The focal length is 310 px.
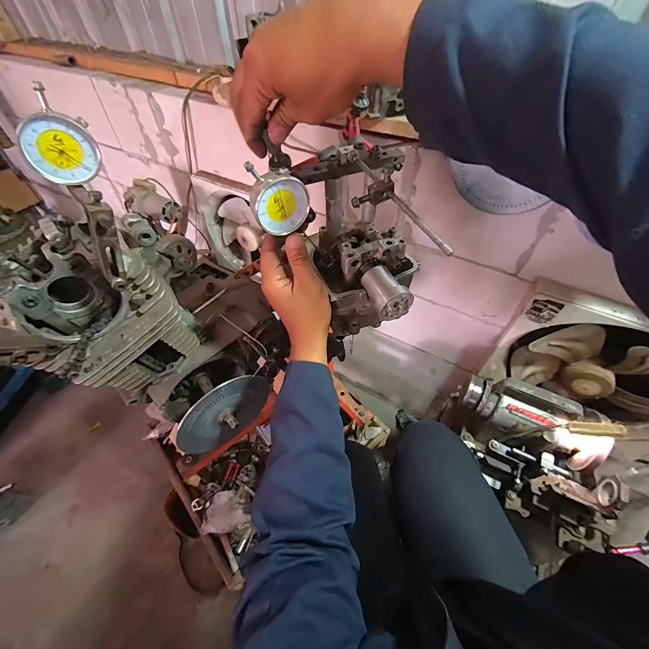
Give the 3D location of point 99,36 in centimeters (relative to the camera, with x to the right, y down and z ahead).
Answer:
(-73.7, -94.1, 100.7)

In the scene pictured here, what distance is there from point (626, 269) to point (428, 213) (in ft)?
1.620

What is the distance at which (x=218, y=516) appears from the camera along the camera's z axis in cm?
74.4

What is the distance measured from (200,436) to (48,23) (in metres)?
1.618

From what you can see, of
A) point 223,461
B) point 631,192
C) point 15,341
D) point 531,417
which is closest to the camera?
point 631,192

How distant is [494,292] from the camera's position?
69.8 centimetres

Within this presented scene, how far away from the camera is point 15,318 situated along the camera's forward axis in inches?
11.62

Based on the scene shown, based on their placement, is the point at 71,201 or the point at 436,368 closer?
the point at 436,368

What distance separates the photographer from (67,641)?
964mm

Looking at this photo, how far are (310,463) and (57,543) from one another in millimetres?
1343

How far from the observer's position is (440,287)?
76.7 cm

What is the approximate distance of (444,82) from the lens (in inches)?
7.77

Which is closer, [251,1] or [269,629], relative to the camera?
[269,629]

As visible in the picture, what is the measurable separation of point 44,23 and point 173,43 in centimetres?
73.0

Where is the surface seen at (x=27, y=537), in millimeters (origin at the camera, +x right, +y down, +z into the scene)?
(-1034, 741, 1072)

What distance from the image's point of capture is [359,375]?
4.261 ft

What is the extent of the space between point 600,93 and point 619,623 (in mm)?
313

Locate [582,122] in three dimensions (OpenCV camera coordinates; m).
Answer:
(0.153, -0.119, 0.182)

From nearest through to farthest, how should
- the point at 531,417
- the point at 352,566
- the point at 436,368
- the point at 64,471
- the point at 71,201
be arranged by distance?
the point at 352,566, the point at 531,417, the point at 436,368, the point at 64,471, the point at 71,201

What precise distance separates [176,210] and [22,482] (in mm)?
1177

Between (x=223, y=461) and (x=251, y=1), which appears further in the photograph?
(x=223, y=461)

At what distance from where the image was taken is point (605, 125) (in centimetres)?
17.7

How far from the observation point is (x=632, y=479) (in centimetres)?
88.1
